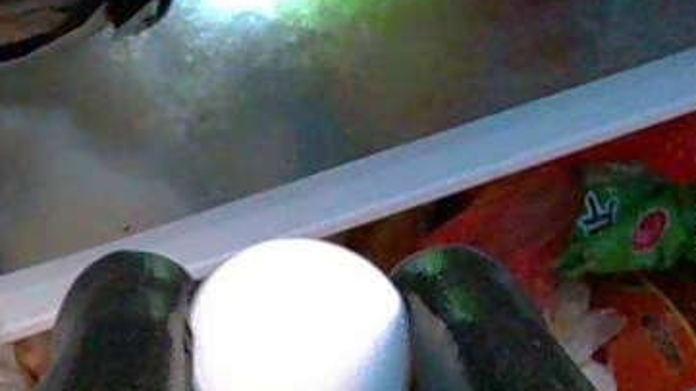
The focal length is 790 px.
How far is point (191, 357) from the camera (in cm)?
8.7
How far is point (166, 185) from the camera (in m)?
0.417
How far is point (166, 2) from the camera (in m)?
0.482
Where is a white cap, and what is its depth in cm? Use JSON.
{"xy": [297, 320], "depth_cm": 8.7}
